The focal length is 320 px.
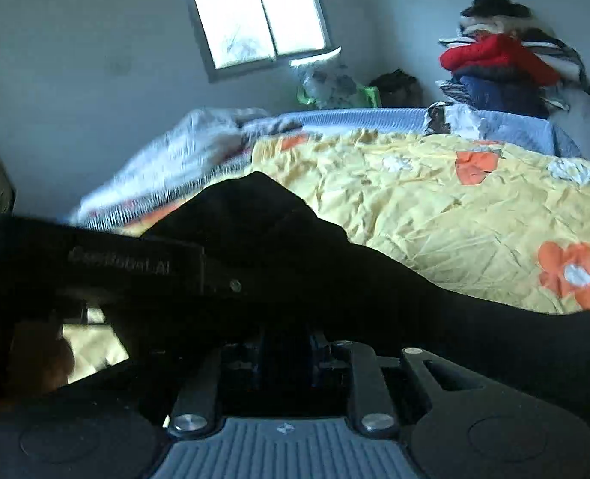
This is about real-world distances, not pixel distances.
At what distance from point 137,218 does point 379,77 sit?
2233 mm

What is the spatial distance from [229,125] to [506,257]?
1.047 meters

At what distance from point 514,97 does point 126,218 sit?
1671mm

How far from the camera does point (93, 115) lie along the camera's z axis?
1.551 m

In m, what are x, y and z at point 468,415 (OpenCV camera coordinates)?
(0.036, 0.036, 0.053)

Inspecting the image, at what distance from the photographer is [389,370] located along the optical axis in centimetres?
8.0

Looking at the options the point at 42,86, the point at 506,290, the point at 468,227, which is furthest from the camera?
the point at 42,86

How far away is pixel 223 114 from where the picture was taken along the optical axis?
1.174 metres

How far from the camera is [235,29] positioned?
181.1 centimetres

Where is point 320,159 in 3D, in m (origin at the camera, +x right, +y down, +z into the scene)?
(0.051, -0.162, 0.638)

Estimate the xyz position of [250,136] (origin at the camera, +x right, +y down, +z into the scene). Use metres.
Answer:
(-0.155, -0.362, 1.087)

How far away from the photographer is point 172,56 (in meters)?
1.678

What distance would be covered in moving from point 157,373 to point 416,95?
8.549 feet

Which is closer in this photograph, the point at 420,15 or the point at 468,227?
the point at 468,227

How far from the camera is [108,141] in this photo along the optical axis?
1.632 meters

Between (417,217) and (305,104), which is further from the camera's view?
(305,104)

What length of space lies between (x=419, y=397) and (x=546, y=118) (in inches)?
71.04

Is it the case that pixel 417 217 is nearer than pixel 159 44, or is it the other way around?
pixel 417 217

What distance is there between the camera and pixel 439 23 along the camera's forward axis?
1787mm

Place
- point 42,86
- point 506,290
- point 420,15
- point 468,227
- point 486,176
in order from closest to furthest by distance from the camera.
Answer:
point 506,290 → point 468,227 → point 486,176 → point 42,86 → point 420,15

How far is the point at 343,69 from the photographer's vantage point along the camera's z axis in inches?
75.98

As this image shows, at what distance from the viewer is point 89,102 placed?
1.517 metres

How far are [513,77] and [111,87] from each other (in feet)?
7.150
